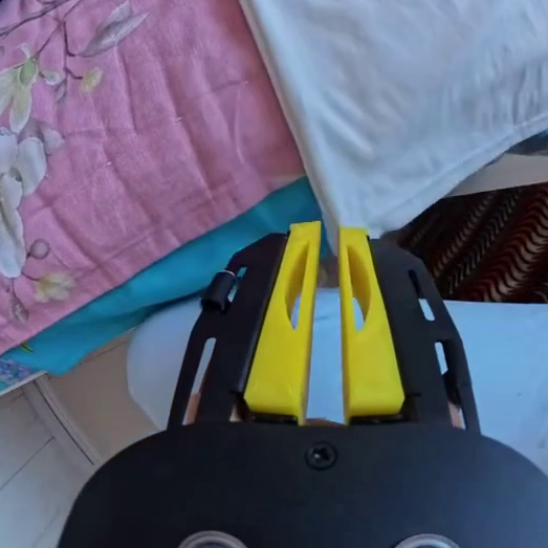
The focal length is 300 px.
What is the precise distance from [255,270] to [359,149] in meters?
0.182

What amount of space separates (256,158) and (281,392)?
0.197 meters

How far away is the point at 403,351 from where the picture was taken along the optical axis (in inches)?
2.81

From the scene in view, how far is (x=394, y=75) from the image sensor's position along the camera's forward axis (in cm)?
19.9

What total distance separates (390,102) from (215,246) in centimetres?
20.3

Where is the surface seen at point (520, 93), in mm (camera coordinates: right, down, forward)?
(275, -198, 213)

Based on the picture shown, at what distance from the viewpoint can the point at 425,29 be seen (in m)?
0.177

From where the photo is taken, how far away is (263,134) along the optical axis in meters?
0.216

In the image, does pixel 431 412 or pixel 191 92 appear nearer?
pixel 431 412

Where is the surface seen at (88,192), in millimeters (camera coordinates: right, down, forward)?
(-161, -61, 224)

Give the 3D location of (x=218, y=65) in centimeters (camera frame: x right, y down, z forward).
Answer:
(-5.2, -16.2, 19.8)

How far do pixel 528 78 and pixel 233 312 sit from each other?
0.390 m

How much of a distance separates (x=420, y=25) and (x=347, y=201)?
0.179 metres

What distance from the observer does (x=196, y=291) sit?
306 mm

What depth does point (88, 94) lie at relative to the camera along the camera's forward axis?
0.667ft

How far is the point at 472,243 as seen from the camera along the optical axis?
1.677 ft

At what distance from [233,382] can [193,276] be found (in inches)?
8.73

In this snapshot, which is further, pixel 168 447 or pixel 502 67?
pixel 502 67

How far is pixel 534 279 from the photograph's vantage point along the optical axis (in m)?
0.322

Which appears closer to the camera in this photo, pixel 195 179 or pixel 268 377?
pixel 268 377

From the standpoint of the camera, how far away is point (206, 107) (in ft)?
0.679
